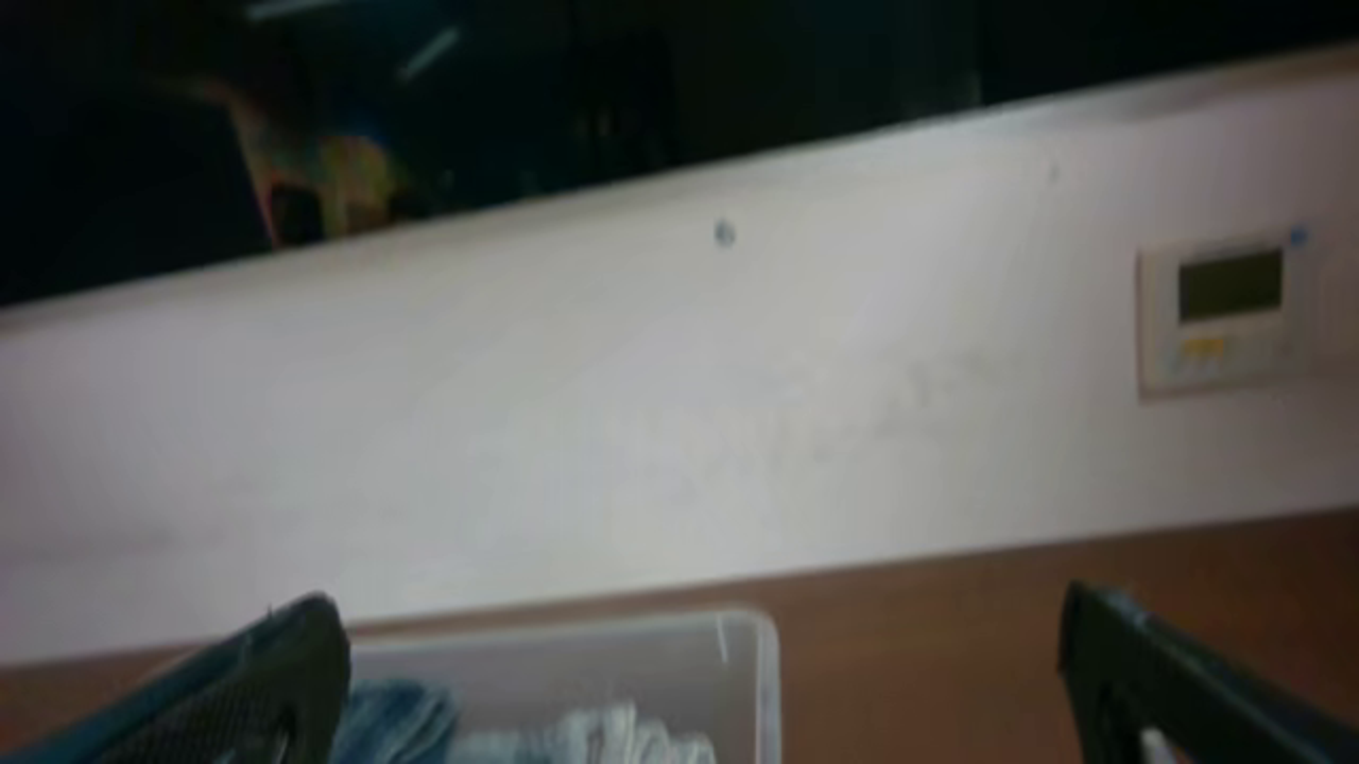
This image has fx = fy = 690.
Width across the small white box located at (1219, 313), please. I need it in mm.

136 millimeters

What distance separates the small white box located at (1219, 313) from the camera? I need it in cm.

56.2 centimeters

